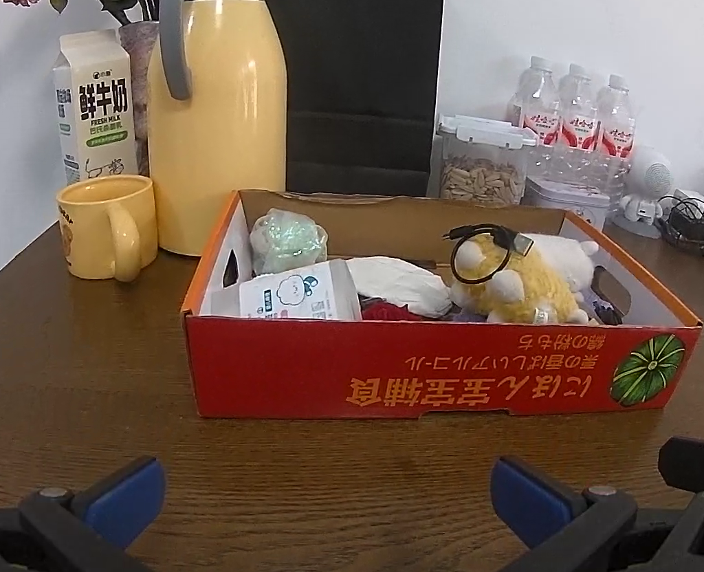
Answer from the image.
(1) Depth order question: does the point at 19,518 come after the point at 495,260 going away from the camera? Reply YES or NO.
Solution: NO
(2) Distance of the point at 350,55 relative to the point at 495,260? No need to be exact. Write numbers in words.
Solution: thirty-five centimetres
(3) I'm trying to tell which is farther from the camera, the point at 92,148 or the point at 3,192.
Solution: the point at 3,192
(4) So how far is the point at 313,58 from the point at 92,148? No need to be exact. Write numbers in words.
Solution: twenty-seven centimetres
(5) Depth check: is the point at 313,58 in front of the point at 137,390 from the camera's point of view? Reply YES or NO.
Solution: NO
(6) Please compute the straight-line distance between the point at 3,192 and the point at 19,518. No need to be exact. Write numbers in words.
Solution: eighty-three centimetres
(7) Tell me the distance from the viewpoint to the point at 350,55. No need to be exact. Write numbers in words.
Solution: fifty-five centimetres
